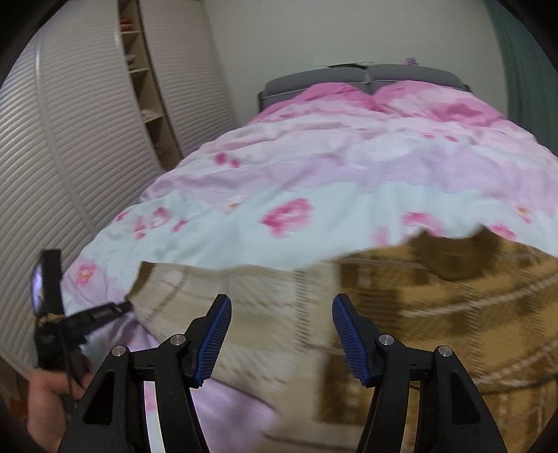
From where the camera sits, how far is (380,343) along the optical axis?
7.3 centimetres

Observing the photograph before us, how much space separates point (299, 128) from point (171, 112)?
130.2 cm

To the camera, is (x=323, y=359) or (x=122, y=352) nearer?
(x=122, y=352)

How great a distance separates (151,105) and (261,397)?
1.83 metres

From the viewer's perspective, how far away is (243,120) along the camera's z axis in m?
2.03

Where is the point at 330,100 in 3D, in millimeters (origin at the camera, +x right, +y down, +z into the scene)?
(225, -641, 820)

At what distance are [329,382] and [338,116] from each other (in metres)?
0.65

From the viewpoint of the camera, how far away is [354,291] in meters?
0.21

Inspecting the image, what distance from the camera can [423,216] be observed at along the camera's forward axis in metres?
0.24

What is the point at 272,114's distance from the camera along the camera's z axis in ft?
3.03

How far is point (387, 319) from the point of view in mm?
177

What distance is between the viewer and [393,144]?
389mm

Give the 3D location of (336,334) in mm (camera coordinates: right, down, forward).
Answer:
(51, 88, 182)

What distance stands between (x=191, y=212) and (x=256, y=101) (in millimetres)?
1966

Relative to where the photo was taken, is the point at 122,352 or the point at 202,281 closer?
the point at 122,352

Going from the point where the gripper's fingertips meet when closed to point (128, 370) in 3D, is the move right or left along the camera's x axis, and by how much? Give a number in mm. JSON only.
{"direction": "left", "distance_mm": 59}

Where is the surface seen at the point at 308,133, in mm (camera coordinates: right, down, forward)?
(70, -276, 505)

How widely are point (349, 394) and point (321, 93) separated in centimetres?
129.6

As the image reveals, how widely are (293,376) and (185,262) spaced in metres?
0.25

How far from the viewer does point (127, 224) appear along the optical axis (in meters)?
0.48

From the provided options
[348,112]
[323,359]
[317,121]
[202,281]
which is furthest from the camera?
[348,112]

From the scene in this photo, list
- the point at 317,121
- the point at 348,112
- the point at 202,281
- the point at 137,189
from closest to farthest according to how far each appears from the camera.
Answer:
the point at 202,281, the point at 317,121, the point at 348,112, the point at 137,189

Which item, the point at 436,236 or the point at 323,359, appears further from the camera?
the point at 436,236

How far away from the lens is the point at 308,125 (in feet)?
1.78

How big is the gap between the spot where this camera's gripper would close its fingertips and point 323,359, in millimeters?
88

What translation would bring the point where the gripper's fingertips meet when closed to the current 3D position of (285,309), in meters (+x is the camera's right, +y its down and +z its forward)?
(0.002, 0.034, 0.081)

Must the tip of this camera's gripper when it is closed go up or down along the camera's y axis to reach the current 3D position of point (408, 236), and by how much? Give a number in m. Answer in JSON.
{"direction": "up", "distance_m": 0.041}
